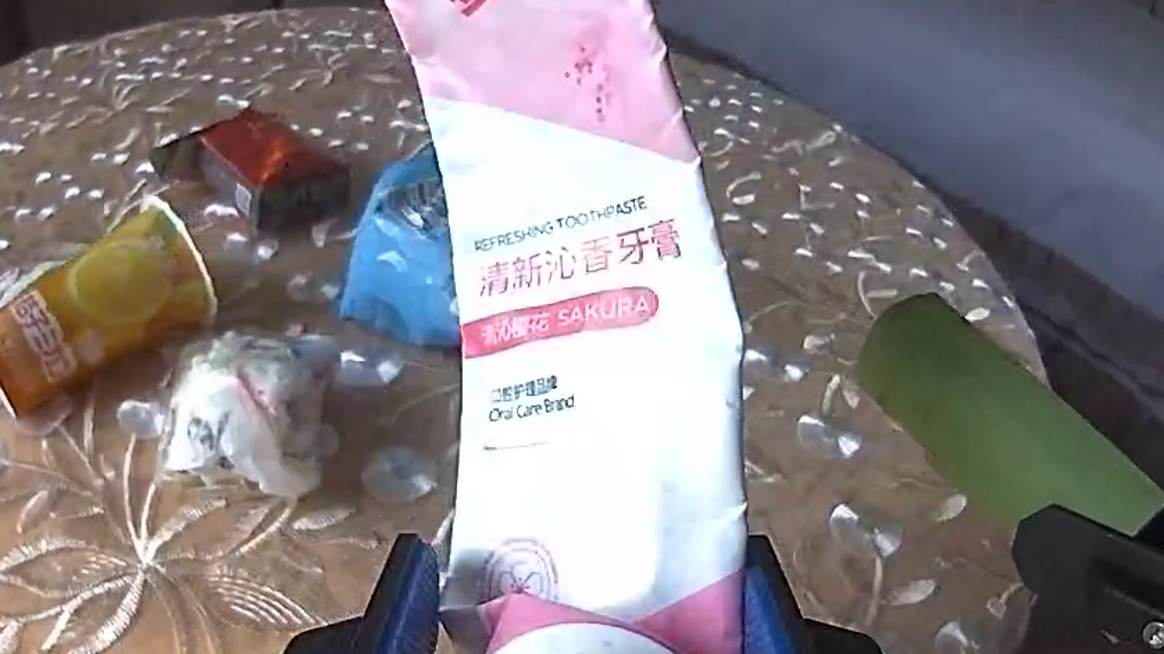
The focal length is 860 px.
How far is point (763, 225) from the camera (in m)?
0.425
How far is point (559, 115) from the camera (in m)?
0.119
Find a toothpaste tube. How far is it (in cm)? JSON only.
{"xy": [589, 317], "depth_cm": 12.0}
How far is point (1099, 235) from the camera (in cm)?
82.0
